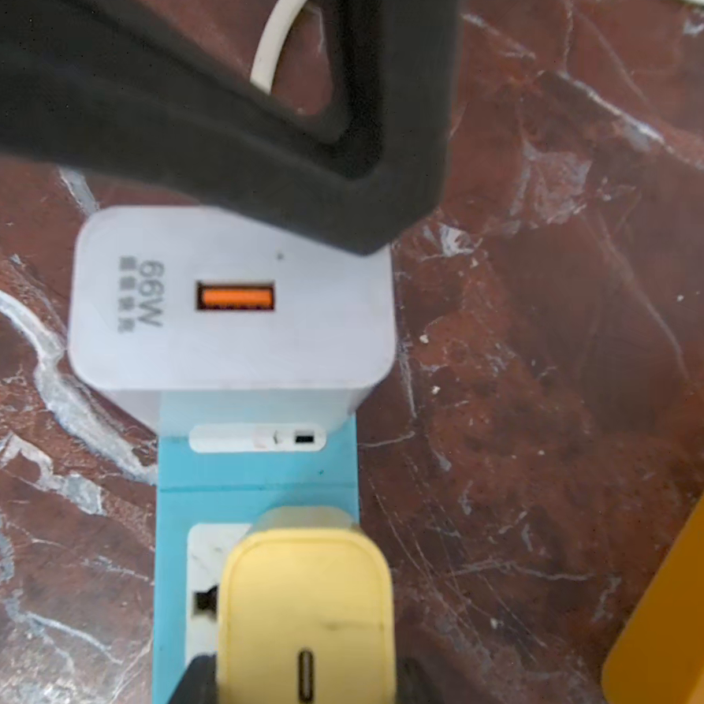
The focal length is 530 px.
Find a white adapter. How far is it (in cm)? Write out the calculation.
Position in the image: (232, 338)
Edge pixels: (68, 329), (394, 329)
Size in pixels = 394 - 68 = 326 px
Real size: about 5.1 cm
Distance = focal length * real size / size in pixels = 530 * 5.1 / 326 = 8.3 cm
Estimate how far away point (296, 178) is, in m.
0.063
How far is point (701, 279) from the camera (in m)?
0.178
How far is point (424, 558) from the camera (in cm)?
15.8
